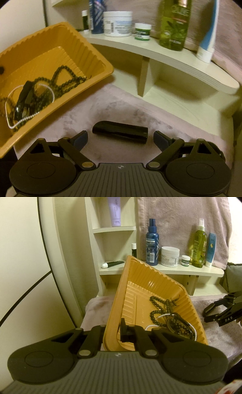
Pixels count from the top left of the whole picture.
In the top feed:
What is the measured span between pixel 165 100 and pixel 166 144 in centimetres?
14.5

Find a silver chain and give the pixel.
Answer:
[26, 118]

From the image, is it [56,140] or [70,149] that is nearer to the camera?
[70,149]

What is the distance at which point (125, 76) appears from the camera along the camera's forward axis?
27.8 cm

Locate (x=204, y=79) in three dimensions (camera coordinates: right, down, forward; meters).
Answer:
(0.114, -0.035, 0.120)

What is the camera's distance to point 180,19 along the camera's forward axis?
0.387 feet

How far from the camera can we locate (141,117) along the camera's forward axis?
7.30 inches

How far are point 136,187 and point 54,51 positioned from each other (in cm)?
32.5

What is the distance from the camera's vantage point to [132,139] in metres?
0.15

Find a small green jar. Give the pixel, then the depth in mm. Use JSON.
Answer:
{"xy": [143, 31], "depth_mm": 176}

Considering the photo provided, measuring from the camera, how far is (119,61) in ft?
1.03

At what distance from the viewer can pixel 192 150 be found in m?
0.06

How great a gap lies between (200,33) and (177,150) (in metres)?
0.20

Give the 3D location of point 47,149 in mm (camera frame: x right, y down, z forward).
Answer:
(-52, 32, 65)

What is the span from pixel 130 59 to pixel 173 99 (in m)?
0.15

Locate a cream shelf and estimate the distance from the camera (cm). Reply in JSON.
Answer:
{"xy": [174, 57], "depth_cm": 13.9}

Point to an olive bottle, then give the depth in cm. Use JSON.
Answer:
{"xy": [174, 24], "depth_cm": 12.8}

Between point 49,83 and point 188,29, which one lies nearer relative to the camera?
point 188,29

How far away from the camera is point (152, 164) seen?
0.06 m

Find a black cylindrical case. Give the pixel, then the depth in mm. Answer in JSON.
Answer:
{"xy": [120, 133], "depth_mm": 151}

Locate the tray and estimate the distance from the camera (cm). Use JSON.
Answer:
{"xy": [49, 39], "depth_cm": 21.8}

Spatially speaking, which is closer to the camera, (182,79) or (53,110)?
(53,110)

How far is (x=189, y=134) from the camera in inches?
6.29
